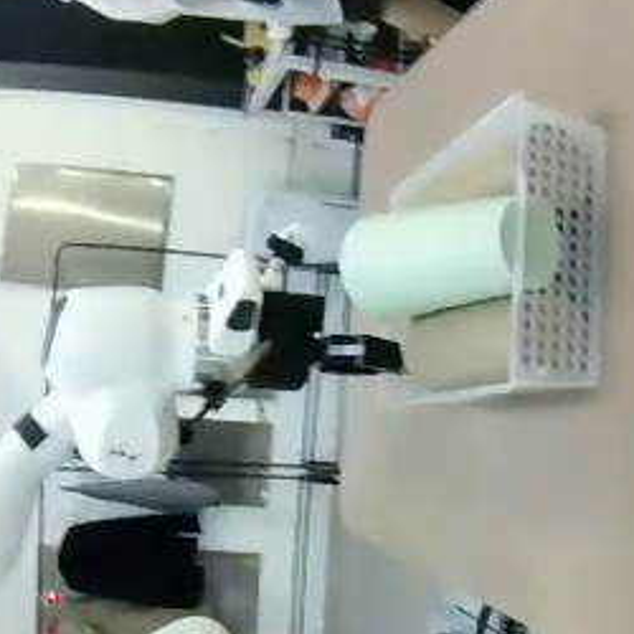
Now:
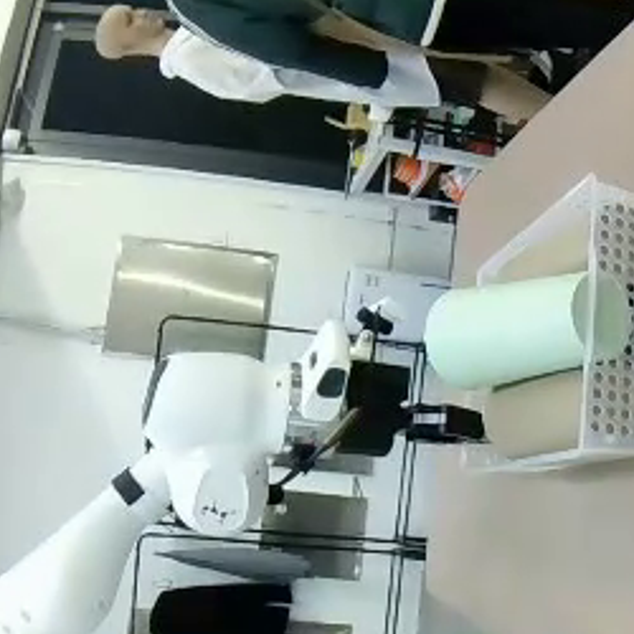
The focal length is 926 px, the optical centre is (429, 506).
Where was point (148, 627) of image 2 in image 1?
[56, 564]
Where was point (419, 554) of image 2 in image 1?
[328, 478]
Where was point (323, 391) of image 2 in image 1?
[233, 325]
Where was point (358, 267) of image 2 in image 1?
[258, 187]
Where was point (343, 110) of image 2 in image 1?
[241, 28]
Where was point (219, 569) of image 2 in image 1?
[125, 501]
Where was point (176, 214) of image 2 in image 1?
[71, 140]
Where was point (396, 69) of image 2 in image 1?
out of view
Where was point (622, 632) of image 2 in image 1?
[555, 572]
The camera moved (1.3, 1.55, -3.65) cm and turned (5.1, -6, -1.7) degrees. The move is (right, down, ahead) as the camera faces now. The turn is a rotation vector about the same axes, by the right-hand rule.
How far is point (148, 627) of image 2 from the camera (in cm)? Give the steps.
Same point in image 1: (56, 564)
Lens distortion: too large to triangulate
Depth ≈ 411.4 cm
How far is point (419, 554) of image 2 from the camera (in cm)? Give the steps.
Same point in image 1: (328, 478)
Lens distortion: small
Corrected for the turn = (328, 478) rotated by (-5.1, 6, 1.7) degrees = (425, 559)
Parallax in x = 425 − 419 = 6 px, too small to triangulate
Depth ≈ 445.5 cm
